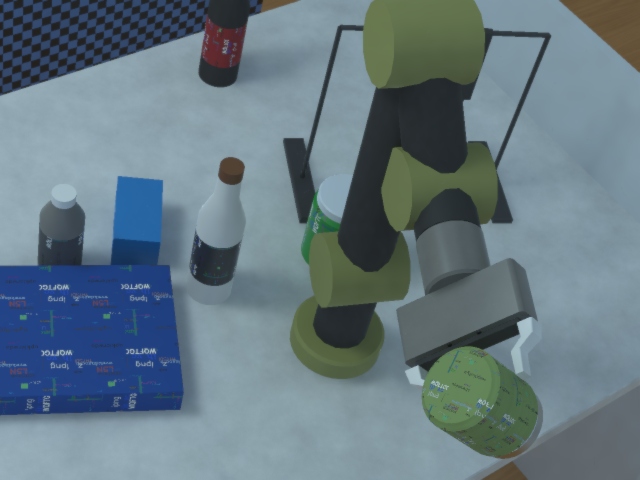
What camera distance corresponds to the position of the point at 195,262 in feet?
5.546

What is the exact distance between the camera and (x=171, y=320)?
165.9 centimetres

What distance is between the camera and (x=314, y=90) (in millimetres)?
2049

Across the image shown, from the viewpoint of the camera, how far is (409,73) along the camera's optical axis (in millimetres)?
1341

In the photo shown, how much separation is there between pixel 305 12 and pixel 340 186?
516 millimetres

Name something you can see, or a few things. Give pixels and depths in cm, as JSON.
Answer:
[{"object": "block", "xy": [137, 221], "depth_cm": 173.6}]

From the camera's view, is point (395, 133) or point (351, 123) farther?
point (351, 123)

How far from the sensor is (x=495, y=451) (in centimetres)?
129.0

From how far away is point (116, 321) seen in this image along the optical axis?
1642 mm

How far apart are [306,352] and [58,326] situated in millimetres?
309

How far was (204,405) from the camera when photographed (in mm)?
1632

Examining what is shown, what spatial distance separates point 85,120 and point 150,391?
19.76 inches

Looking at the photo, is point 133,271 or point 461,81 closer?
point 461,81

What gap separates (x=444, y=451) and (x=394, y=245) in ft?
0.912

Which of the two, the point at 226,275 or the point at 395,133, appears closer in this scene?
the point at 395,133

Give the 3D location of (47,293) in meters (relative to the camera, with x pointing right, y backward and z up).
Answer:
(-0.338, -1.651, -0.066)

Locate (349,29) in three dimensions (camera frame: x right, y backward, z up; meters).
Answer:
(0.038, -1.701, 0.269)

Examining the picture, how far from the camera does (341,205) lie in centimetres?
173.1
